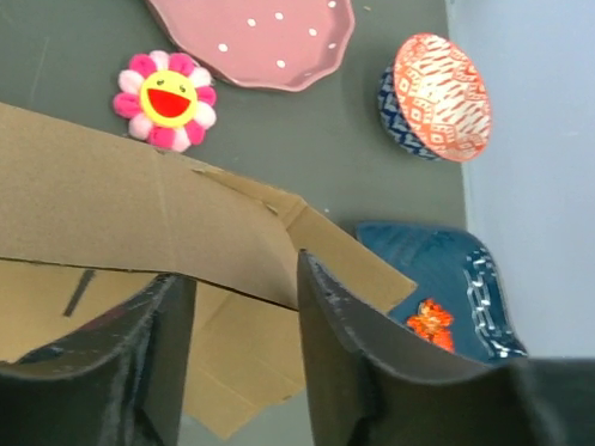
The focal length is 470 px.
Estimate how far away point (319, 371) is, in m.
0.101
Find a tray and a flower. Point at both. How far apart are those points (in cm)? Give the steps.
Tray: pixel (271, 30), depth ≈ 38.7 cm
Flower: pixel (167, 99), depth ≈ 31.9 cm
Gap in the image plane ≈ 10.2 cm
Depth gap = 38.7 - 31.9 = 6.8 cm
Distance = √(gap in the image plane² + depth gap²) = √(10.2² + 6.8²) = 12.3 cm
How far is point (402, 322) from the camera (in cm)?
38.9
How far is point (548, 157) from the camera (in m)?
0.451
